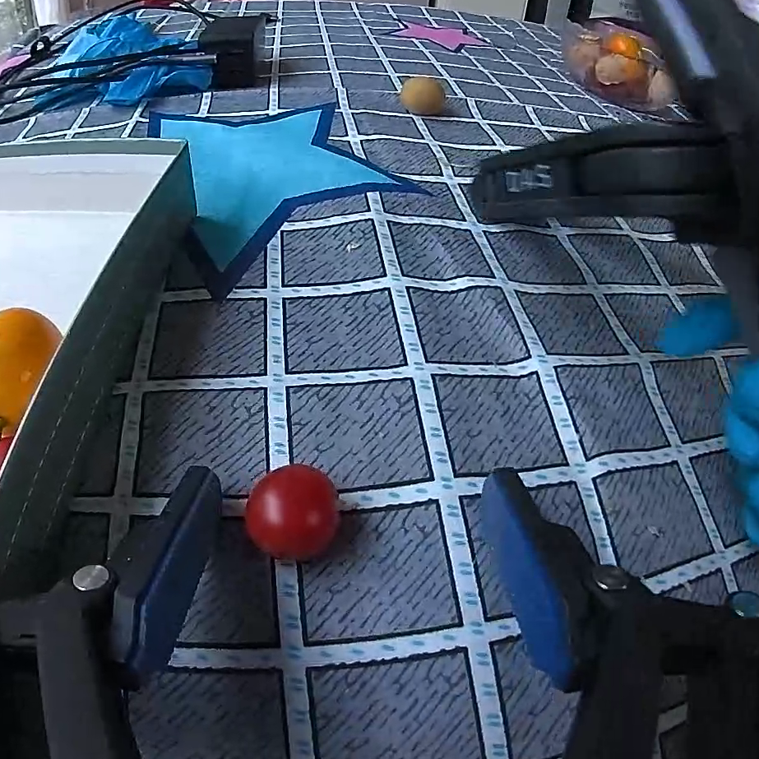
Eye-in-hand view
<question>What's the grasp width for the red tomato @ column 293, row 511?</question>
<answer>0.9 inches.</answer>
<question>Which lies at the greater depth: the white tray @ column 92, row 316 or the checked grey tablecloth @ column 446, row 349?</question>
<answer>The checked grey tablecloth.</answer>
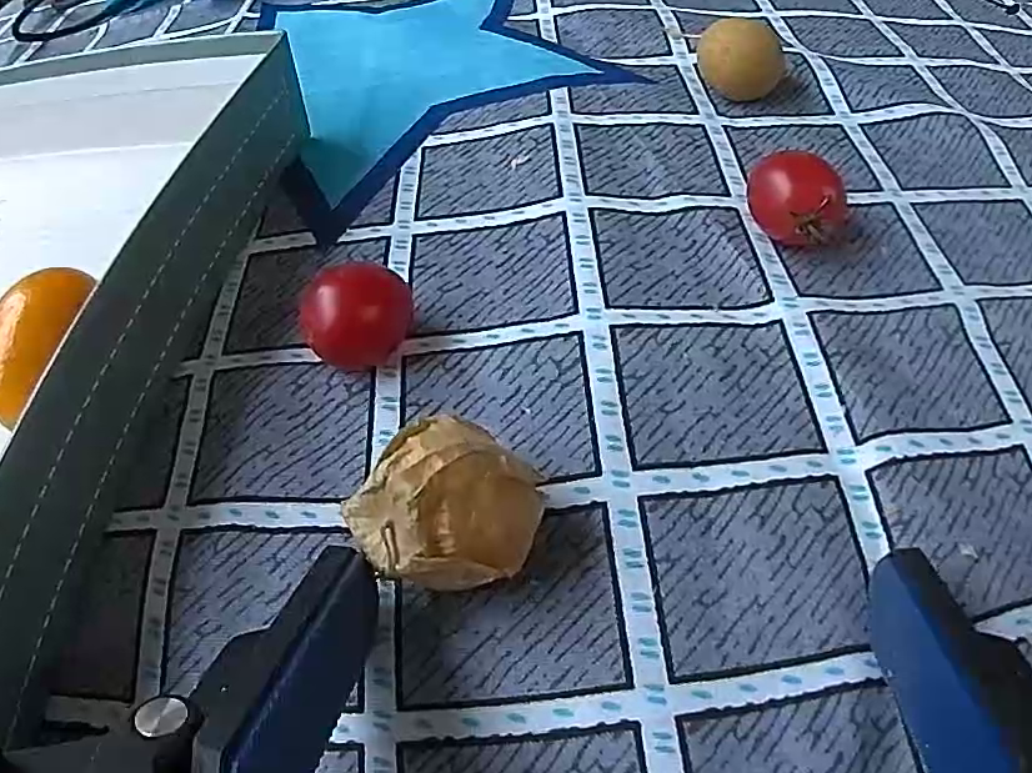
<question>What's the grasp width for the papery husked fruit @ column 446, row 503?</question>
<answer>1.1 inches.</answer>
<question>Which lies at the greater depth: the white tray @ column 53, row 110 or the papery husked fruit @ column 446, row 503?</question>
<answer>The white tray.</answer>
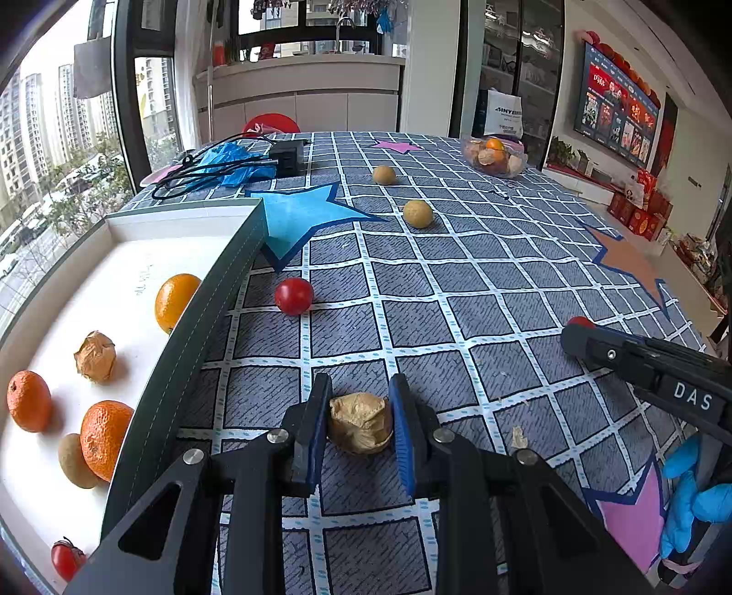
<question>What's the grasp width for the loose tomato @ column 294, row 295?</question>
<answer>0.9 inches.</answer>
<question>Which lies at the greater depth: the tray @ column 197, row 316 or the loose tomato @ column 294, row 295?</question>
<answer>The loose tomato.</answer>
